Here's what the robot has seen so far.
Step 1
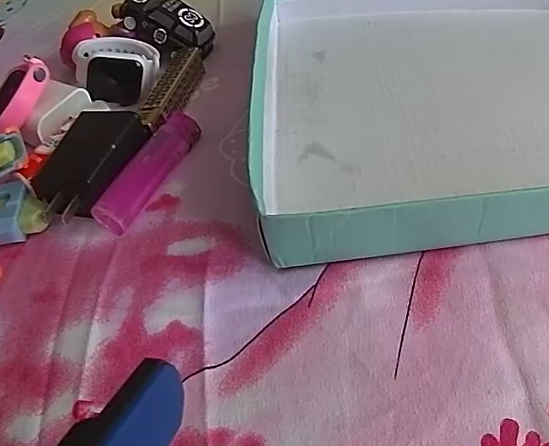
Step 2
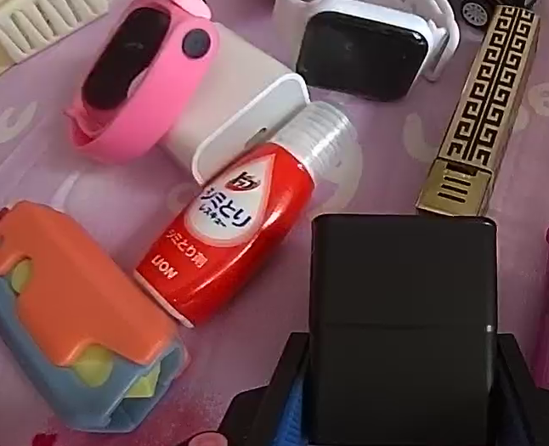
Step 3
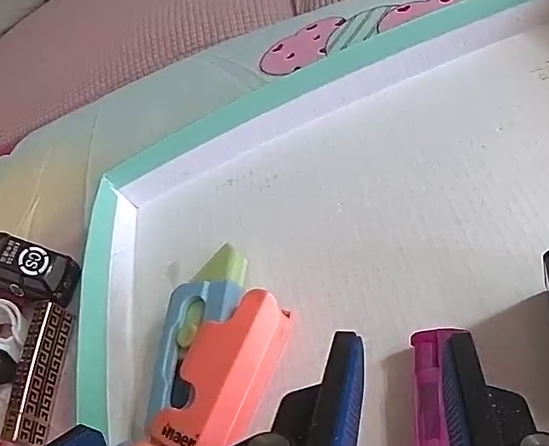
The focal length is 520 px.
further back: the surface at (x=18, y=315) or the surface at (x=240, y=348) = the surface at (x=18, y=315)
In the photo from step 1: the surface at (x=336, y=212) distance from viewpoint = 19 centimetres
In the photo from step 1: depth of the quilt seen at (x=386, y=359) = 18 centimetres
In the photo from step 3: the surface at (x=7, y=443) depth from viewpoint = 25 centimetres
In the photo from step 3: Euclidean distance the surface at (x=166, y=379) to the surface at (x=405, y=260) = 11 centimetres
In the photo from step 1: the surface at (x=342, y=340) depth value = 19 centimetres
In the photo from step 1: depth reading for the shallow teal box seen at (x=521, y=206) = 19 centimetres
